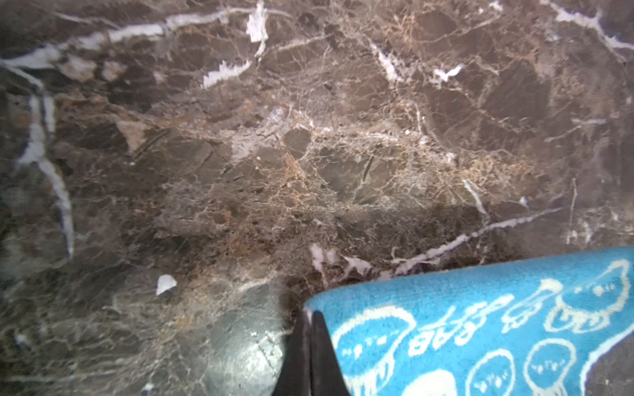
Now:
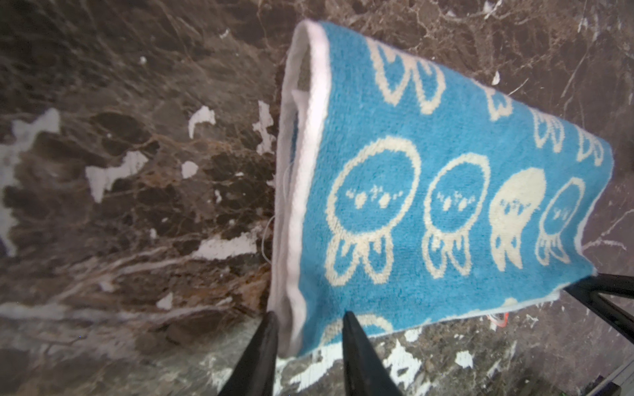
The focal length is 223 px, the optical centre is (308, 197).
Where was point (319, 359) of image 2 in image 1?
out of view
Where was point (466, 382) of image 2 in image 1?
out of view
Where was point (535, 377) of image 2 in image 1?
out of view
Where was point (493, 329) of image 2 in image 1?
out of view
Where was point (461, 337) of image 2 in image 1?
out of view
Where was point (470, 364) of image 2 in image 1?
out of view
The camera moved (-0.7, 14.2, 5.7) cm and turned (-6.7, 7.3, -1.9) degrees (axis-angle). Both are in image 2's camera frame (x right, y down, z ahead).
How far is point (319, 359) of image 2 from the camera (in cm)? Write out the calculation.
In image 1: out of view, so can't triangulate
Estimated depth ≈ 12.4 cm
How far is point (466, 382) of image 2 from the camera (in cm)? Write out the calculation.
In image 1: out of view, so can't triangulate
Estimated depth ≈ 18.5 cm
